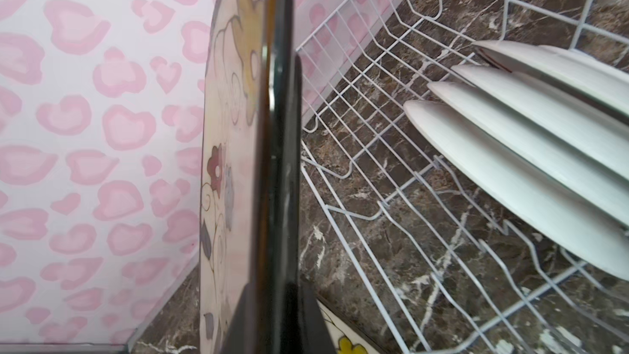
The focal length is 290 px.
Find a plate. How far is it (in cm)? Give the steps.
Location: (579, 173)
Opposite edges: (553, 178), (572, 148)
Span in pixels = sqrt((572 - 553)**2 + (178 - 148)**2) = 36 px
True span ~ 2.2 cm
Depth = focal length * true span / span in pixels = 290 * 2.2 / 36 = 17.7 cm
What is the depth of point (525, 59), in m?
0.204
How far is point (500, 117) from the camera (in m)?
0.193
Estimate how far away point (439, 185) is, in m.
0.369
